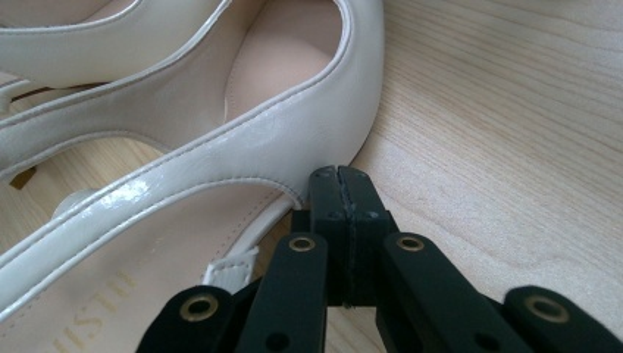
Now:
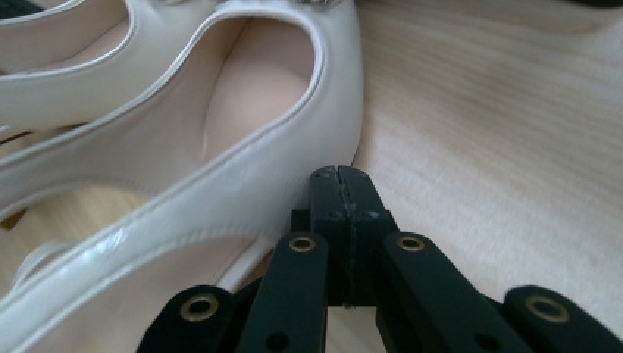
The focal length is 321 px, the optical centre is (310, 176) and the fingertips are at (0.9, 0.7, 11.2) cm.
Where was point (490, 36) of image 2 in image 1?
[480, 1]
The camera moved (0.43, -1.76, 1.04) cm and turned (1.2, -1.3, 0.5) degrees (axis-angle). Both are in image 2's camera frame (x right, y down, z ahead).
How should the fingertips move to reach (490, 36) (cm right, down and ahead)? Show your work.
In image 1: (480, 1)
Lens distortion: small
Without the rotation = (480, 1) rotated by (-1.2, 1.3, -0.5) degrees = (486, 6)
Shift in y = 6 - 36 = -30 px
Pixels from centre = 6 - 176 = -170 px
Depth = (focal length * move down - pixels from centre * move ahead) / shift = (321 * (-1.76) - (-170) * 1.04) / (-30) = (-564.96 - (-176.8)) / (-30) = -388.16 / (-30) = 12.9 cm
Right of the camera = (x - centre x) * depth / focal length = (490 - 310) * 12.9 / 321 = 7.2 cm
Down from the camera = (y - centre y) * depth / focal length = (36 - 176) * 12.9 / 321 = -5.6 cm
Offset = (right, down, depth) - fingertips = (7.2, -5.6, 12.9) - (0.9, 0.7, 11.2) = (6.3, -6.3, 1.7) cm
If I closed now, would that point be between the fingertips? no
